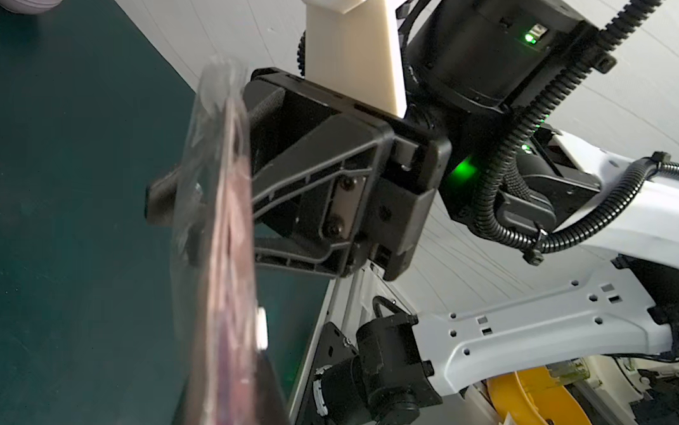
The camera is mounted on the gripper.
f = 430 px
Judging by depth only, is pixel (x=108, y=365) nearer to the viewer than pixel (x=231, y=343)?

no

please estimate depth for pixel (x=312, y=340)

approximately 0.607 meters

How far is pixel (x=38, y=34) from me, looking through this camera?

approximately 0.464 meters

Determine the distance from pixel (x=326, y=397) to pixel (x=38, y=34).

approximately 0.561 meters

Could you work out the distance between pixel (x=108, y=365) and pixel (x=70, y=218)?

approximately 0.141 meters

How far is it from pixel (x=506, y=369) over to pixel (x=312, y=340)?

approximately 0.227 meters

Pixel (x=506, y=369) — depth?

approximately 0.487 meters

